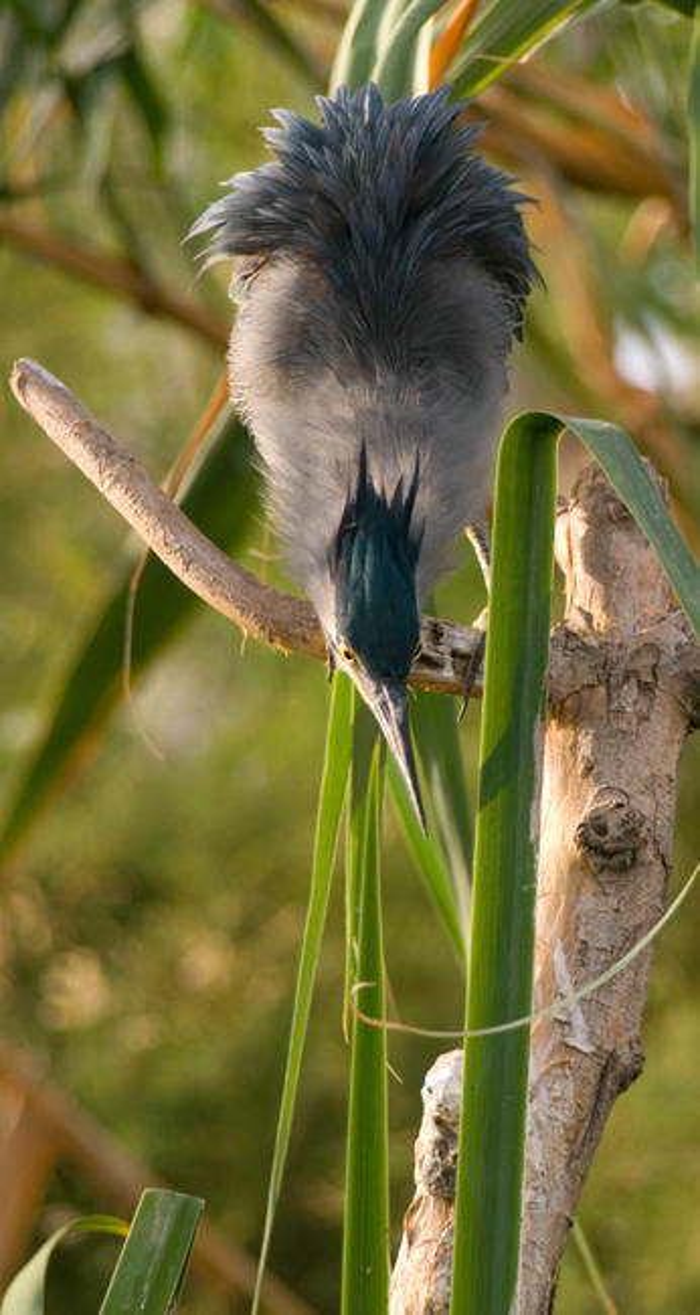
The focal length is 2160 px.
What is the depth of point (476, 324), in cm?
91.6
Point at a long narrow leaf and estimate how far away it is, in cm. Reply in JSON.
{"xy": [308, 945], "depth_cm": 64.3}
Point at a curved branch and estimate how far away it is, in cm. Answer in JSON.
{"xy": [201, 551], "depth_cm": 70.5}
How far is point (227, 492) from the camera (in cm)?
88.3
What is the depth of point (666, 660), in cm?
65.9
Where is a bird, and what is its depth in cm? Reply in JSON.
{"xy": [371, 363], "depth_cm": 86.7}
